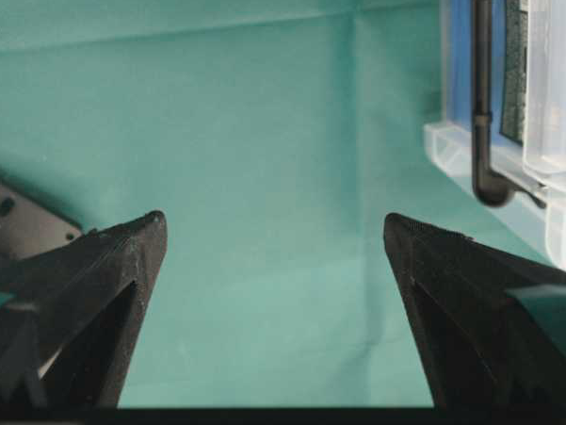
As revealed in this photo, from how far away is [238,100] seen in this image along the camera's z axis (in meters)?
0.375

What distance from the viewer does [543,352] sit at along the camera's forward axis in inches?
3.55

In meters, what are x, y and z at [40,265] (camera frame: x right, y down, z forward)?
(-0.047, 0.010, 0.115)

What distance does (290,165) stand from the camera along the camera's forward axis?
397 millimetres

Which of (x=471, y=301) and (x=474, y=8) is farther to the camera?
(x=474, y=8)

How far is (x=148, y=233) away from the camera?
0.145 metres

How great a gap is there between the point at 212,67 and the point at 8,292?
0.927ft

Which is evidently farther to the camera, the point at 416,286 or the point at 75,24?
the point at 75,24

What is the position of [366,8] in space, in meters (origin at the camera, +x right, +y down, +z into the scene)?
(0.051, -0.125, 0.367)

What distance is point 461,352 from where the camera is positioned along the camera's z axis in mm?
133

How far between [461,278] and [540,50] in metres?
0.159

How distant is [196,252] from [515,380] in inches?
12.97

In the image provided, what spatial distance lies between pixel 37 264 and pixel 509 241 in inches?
15.80

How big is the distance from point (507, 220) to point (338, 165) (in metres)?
0.122

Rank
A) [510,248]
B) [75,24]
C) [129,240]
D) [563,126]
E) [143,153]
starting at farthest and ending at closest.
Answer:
[510,248] > [143,153] > [75,24] > [563,126] > [129,240]

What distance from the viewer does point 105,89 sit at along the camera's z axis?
35.8 centimetres

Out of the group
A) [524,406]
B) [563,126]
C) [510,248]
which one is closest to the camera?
[524,406]

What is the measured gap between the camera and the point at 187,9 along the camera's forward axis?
13.73 inches

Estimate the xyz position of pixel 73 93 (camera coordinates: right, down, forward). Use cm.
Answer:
(-12.5, -7.1, 35.5)

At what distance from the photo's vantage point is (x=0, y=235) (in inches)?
14.31

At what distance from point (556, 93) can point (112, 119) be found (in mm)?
248

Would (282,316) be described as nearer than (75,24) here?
No

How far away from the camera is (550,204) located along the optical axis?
262 mm
